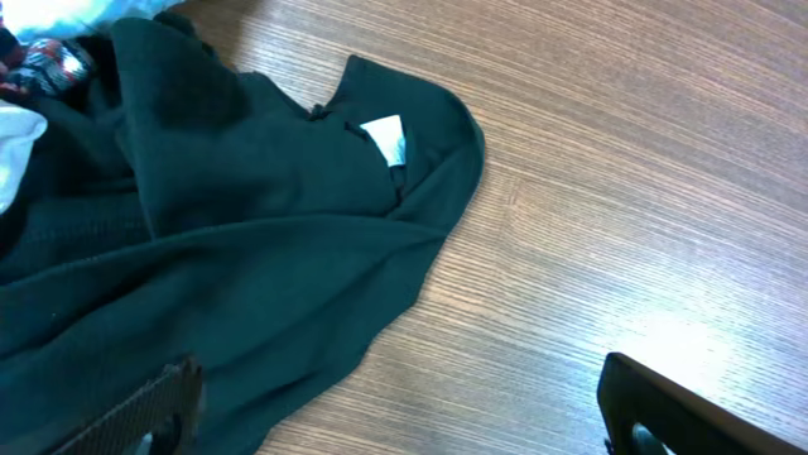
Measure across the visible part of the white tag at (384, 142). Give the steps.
True size ≈ 2.8 cm
Endpoints: (379, 119), (391, 166)
Size in the image = √((391 - 379)² + (166 - 119)²) = 49 px
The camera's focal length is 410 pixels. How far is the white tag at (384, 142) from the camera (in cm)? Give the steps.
Depth = focal length · true size / size in the image = 410 · 2.8 / 49 = 23.4 cm
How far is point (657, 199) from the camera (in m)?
0.28
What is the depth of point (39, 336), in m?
0.14
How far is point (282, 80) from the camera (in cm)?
25.2
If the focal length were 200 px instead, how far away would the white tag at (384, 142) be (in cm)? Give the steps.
Depth = focal length · true size / size in the image = 200 · 2.8 / 49 = 11.4 cm
